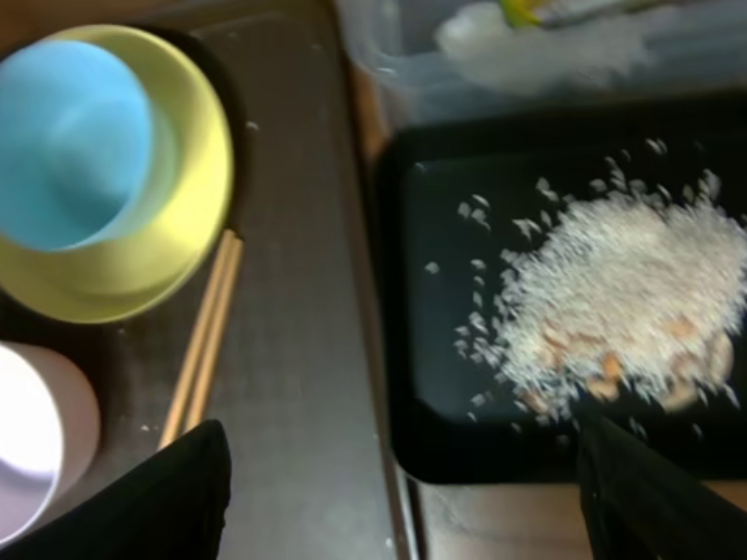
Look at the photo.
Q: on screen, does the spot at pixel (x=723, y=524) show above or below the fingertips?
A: below
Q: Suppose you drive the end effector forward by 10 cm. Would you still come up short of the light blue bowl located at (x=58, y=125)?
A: yes
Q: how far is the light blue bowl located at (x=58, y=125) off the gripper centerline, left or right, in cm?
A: left by 21.9
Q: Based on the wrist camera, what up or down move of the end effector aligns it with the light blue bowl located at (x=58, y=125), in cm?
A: up by 2.7
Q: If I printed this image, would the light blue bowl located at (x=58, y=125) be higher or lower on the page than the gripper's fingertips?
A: higher
